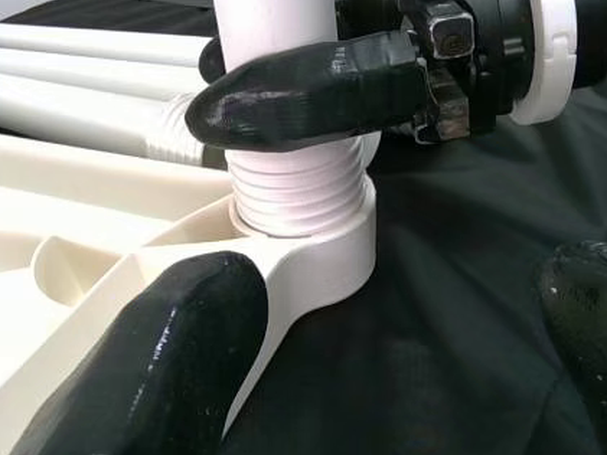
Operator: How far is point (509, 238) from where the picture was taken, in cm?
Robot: 24.6 centimetres
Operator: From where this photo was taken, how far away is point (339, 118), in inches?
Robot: 6.3 inches
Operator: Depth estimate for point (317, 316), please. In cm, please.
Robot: 22.6 centimetres
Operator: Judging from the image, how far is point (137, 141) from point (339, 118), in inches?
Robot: 5.3 inches
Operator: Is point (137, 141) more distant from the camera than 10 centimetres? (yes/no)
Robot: Yes
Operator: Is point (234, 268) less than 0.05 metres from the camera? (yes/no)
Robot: No
